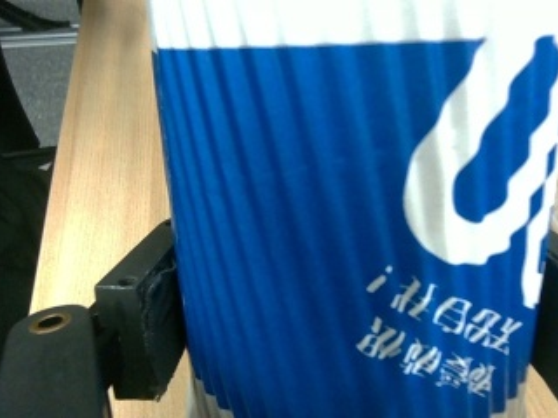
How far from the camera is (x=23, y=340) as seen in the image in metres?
0.059

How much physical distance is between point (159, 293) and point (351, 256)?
1.57 inches

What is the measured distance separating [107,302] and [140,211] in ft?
0.479

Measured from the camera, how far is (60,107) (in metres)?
0.982

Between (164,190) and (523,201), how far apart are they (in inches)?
7.44

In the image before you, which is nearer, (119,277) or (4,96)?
(119,277)

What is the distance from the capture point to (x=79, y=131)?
0.763 feet

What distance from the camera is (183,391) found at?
0.162 meters

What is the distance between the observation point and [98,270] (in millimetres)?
189

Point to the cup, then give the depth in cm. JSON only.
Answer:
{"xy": [337, 218], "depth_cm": 4.7}

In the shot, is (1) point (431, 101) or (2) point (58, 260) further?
(2) point (58, 260)

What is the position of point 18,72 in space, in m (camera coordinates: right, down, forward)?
(-0.675, -0.357, 1.045)

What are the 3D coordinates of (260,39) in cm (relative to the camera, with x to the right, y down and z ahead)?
(-0.2, -1.9, 4.2)

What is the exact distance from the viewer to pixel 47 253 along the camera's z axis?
0.193 metres

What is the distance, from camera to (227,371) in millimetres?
62

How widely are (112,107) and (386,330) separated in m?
0.237

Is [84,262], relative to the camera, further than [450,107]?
Yes

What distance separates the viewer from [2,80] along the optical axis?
1.283 ft
